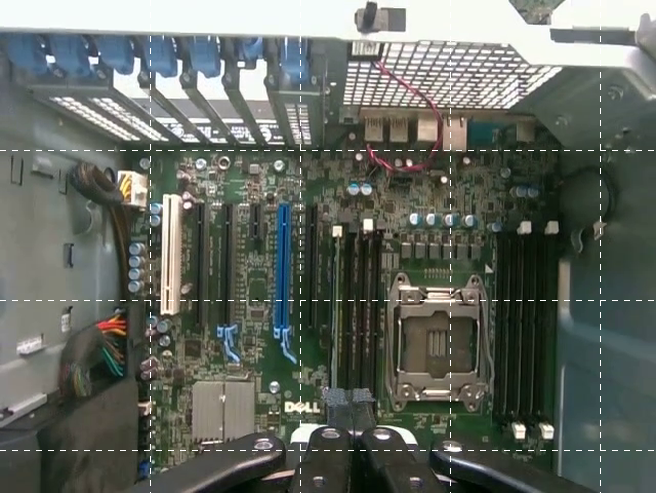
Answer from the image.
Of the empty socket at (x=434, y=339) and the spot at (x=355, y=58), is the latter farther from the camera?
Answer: no
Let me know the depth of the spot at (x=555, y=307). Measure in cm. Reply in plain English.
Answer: In camera coordinates, the spot at (x=555, y=307) has a depth of 30.7cm.
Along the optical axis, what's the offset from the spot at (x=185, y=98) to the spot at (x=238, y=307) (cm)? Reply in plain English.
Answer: Along the depth axis, the spot at (x=238, y=307) lies beyond the spot at (x=185, y=98) by 9.4cm.
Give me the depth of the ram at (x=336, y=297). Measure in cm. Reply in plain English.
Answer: The ram at (x=336, y=297) has a depth from the camera of 30.0cm.
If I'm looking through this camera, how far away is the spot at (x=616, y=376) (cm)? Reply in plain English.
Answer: The estimated depth of the spot at (x=616, y=376) from the camera is 24.6cm.
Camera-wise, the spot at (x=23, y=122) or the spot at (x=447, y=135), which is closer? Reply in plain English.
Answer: Looking at the spot at (x=23, y=122) and the spot at (x=447, y=135), the camera sits closer to the spot at (x=23, y=122).
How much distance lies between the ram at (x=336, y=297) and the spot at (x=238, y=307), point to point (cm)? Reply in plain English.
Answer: A straight line from the ram at (x=336, y=297) to the spot at (x=238, y=307) would be 7.4cm long.
